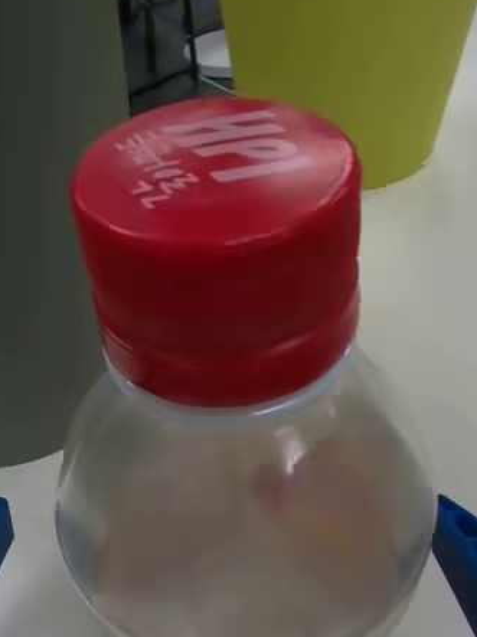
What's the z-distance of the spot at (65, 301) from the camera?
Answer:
22.9 centimetres
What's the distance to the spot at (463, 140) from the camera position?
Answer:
48.2 centimetres
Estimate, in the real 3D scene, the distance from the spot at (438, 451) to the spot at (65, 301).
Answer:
18.5 centimetres
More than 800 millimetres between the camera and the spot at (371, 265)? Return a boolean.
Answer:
false
